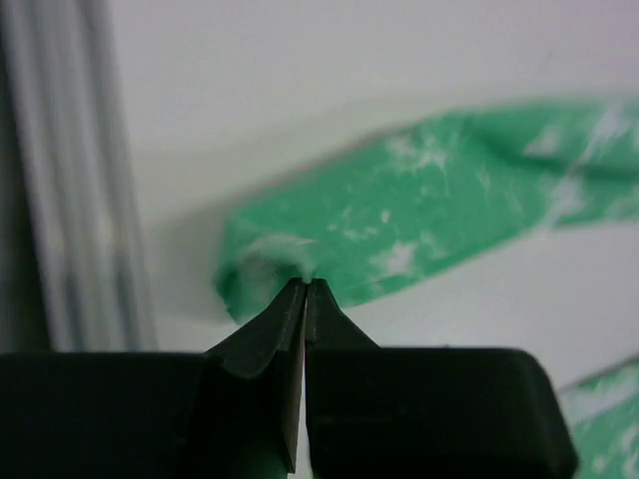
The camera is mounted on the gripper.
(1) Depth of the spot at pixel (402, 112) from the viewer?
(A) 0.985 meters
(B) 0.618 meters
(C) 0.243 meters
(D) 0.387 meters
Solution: (C) 0.243 meters
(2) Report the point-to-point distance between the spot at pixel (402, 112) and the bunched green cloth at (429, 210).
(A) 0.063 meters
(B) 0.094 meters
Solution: (A) 0.063 meters
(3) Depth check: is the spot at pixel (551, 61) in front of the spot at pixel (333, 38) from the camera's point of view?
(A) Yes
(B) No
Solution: (B) No
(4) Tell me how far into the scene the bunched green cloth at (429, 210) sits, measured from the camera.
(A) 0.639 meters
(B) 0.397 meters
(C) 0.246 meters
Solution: (C) 0.246 meters
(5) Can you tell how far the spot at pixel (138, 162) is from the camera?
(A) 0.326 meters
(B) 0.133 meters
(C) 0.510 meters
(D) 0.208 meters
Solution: (D) 0.208 meters
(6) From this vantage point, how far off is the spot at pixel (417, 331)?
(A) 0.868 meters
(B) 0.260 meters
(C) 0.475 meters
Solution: (B) 0.260 meters
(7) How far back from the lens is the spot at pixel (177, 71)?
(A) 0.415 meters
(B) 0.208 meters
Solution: (B) 0.208 meters
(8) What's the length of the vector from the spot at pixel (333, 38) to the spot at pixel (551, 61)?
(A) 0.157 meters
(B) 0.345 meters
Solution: (A) 0.157 meters
